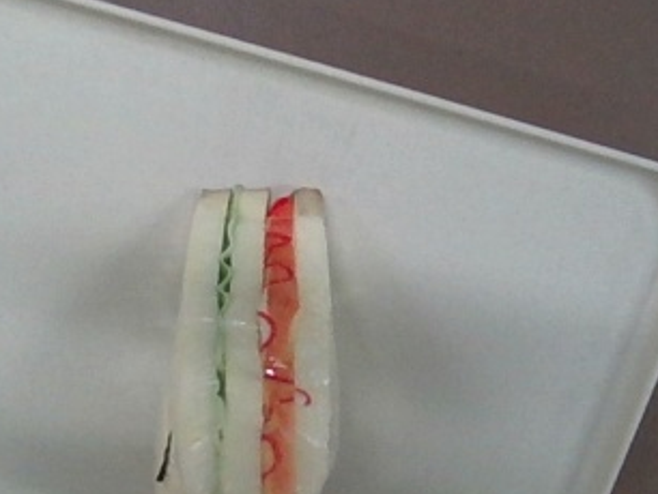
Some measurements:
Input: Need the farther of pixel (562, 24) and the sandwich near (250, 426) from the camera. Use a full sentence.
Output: Of pixel (562, 24) and the sandwich near (250, 426), the more distant from the viewpoint is pixel (562, 24).
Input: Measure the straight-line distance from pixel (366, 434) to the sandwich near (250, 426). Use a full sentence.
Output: The sandwich near (250, 426) lies at a distance from pixel (366, 434) of about 95 mm.
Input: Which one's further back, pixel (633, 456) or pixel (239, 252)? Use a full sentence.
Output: Between pixel (633, 456) and pixel (239, 252), the more distant from the lens is pixel (633, 456).
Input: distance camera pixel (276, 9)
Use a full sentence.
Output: The distance between the lens and pixel (276, 9) is 304 mm.
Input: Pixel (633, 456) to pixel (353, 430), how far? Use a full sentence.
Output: The distance separating pixel (633, 456) and pixel (353, 430) is roughly 120 mm.
